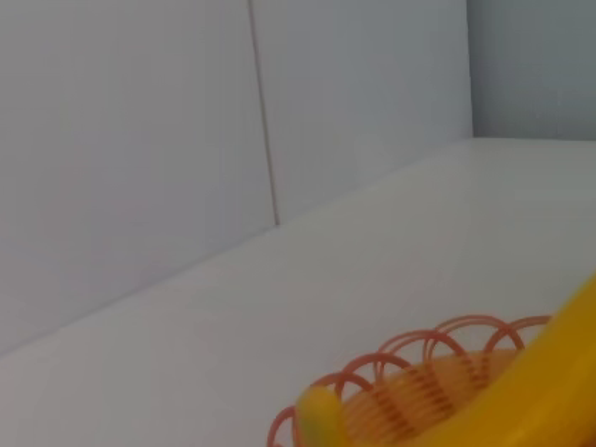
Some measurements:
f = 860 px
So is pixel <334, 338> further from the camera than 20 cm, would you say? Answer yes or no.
yes
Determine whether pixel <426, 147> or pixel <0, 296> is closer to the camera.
pixel <0, 296>
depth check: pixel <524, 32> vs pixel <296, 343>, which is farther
pixel <524, 32>
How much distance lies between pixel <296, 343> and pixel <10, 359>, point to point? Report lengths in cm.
17.7
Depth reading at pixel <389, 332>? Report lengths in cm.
50.9
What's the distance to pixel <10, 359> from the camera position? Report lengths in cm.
53.9
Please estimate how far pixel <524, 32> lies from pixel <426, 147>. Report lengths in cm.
16.2
